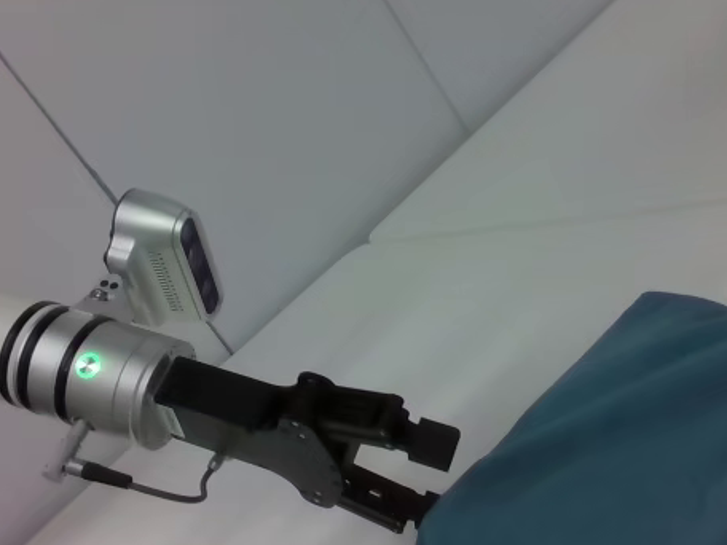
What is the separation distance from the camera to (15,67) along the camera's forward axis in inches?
35.63

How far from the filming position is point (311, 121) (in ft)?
3.486

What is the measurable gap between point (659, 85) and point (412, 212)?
0.281 meters

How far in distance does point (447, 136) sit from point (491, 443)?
0.655 m

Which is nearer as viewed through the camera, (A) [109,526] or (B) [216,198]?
(A) [109,526]

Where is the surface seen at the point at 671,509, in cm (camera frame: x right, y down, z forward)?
(12.9, 9.9, 41.5)

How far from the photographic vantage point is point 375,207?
1.102 m

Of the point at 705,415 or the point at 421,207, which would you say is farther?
the point at 421,207

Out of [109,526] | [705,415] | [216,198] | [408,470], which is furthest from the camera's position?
[216,198]

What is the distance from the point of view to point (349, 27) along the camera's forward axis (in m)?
1.088

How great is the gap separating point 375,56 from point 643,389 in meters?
0.704

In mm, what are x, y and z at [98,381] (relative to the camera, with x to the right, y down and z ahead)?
(-135, 56, 492)

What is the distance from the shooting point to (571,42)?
1.240 meters

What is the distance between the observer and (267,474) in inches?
27.96

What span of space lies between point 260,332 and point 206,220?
0.130 metres

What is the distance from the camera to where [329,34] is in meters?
1.075

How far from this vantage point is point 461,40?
1.165 metres

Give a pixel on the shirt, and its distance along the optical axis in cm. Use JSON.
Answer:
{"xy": [648, 474], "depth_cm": 44.0}
